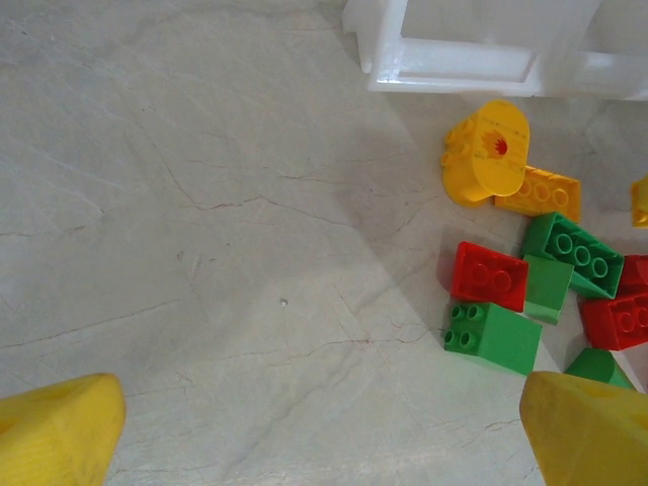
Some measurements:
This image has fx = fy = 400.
Is the width of the red two-stud brick @ (489,275) too great for fingers that open to 2 centimeters? Reply YES or NO.
YES

Compared to the rounded yellow block @ (487,147), which way vertically is the red two-stud brick @ (489,275) in the image, down or up?
down

The green lego @ (489,331) doesn't move. Which direction in the frame, up or down, does the rounded yellow block @ (487,147) have to travel to reach it?
down

Is the green lego @ (489,331) narrow enough for fingers limited to a 7 centimeters opening? Reply YES or NO.
YES

